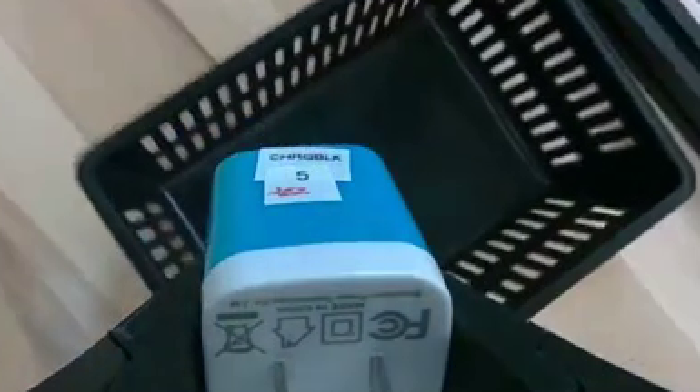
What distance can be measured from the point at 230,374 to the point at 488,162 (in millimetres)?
177

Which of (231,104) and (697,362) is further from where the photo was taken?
(697,362)

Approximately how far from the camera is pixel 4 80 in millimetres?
202

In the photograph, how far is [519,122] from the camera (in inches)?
9.25

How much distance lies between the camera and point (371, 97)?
228 mm

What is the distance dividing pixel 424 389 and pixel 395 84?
0.161 m

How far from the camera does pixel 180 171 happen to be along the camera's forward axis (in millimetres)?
209

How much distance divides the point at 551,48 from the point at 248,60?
0.333ft

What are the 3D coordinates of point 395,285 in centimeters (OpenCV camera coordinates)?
(0.5, 1.1, 7.6)

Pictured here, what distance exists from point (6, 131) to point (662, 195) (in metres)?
0.222

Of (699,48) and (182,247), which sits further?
(699,48)

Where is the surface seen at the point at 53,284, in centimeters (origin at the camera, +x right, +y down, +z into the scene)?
(-10.8, 3.2, 20.3)

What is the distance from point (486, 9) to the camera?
8.34 inches

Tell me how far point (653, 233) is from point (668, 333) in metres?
0.040

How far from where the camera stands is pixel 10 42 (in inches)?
8.01

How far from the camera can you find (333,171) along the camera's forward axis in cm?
9.7

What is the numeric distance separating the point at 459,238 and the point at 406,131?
0.045m

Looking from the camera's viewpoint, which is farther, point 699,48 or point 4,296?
point 699,48

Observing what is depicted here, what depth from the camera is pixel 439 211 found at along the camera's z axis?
232 millimetres

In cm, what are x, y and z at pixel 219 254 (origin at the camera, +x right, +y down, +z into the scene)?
(-1.8, 0.8, 7.9)

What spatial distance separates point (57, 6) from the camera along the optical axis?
0.208 meters

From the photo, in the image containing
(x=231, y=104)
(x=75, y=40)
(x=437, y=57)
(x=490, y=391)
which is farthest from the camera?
(x=437, y=57)

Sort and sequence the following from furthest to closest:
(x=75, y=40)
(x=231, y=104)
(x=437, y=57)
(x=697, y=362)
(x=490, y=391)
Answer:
(x=697, y=362) → (x=437, y=57) → (x=75, y=40) → (x=231, y=104) → (x=490, y=391)
